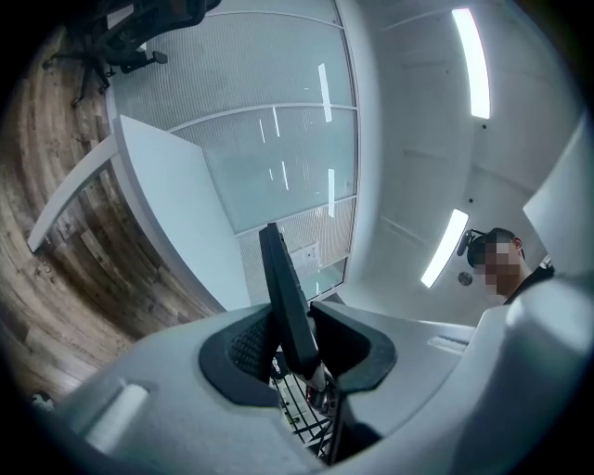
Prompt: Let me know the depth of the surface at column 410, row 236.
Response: 2.001m

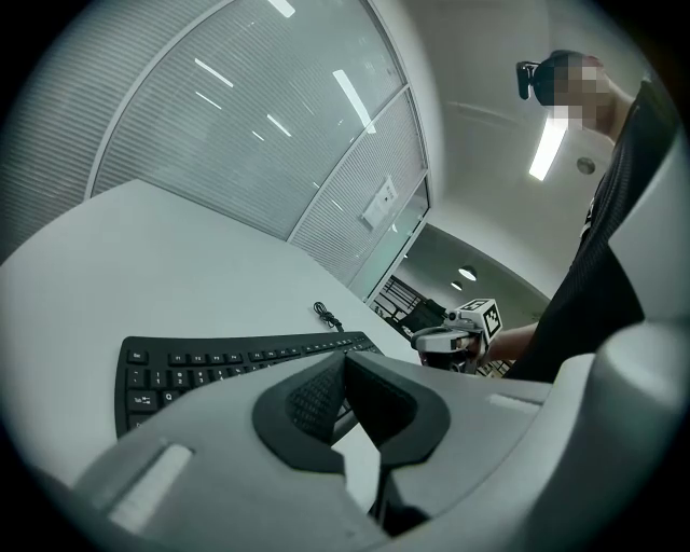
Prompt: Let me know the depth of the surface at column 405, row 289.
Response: 2.828m

